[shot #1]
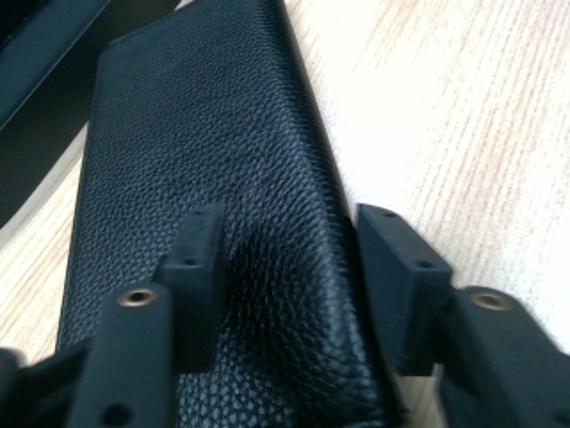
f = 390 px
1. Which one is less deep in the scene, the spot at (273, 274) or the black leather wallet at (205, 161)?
the spot at (273, 274)
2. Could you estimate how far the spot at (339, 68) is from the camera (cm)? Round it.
about 16 cm
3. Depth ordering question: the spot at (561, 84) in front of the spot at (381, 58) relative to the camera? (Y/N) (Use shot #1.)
Y
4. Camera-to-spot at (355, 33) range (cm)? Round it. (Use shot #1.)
about 16 cm
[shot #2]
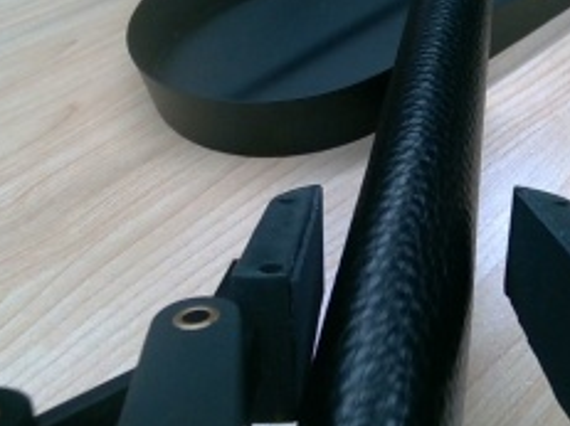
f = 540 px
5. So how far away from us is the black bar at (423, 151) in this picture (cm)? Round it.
about 10 cm
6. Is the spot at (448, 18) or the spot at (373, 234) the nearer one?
the spot at (373, 234)
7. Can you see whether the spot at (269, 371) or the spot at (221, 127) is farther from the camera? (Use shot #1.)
the spot at (221, 127)
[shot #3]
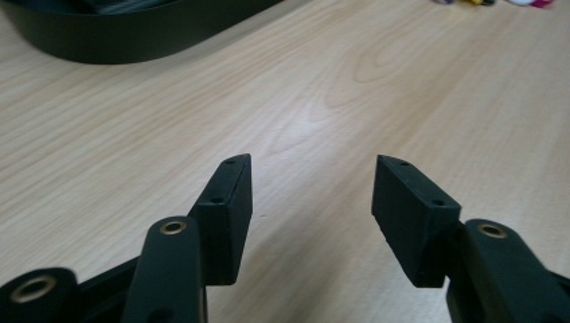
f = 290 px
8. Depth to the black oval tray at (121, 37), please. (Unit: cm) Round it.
about 16 cm
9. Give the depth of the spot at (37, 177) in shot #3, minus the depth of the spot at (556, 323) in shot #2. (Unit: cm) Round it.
5 cm
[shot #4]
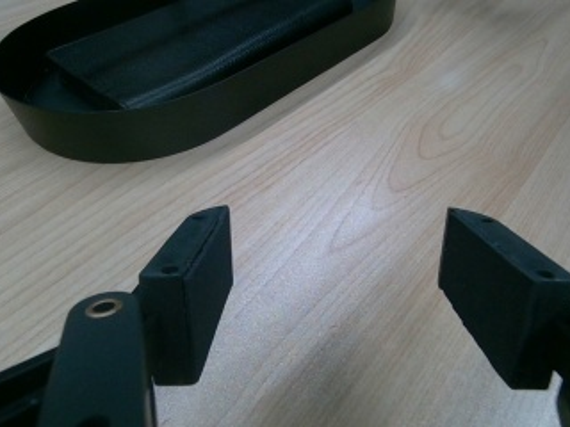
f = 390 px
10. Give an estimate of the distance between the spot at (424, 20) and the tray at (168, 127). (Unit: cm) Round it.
about 24 cm
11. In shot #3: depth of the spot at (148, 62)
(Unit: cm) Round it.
about 18 cm
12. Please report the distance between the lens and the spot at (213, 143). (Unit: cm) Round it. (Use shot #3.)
about 15 cm
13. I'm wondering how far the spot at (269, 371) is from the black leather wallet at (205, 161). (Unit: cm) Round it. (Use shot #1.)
about 7 cm
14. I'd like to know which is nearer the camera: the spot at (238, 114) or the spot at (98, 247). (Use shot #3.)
the spot at (98, 247)
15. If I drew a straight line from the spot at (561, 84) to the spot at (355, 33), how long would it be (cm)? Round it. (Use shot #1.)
about 8 cm
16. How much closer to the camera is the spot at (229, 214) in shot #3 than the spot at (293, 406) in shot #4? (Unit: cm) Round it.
5 cm
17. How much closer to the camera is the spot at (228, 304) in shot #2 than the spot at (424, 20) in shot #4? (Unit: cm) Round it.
23 cm
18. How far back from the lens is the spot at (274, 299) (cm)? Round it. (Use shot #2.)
about 8 cm
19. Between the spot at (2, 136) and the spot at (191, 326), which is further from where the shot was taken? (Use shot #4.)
the spot at (2, 136)
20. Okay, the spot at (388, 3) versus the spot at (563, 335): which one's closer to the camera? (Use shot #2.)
the spot at (563, 335)
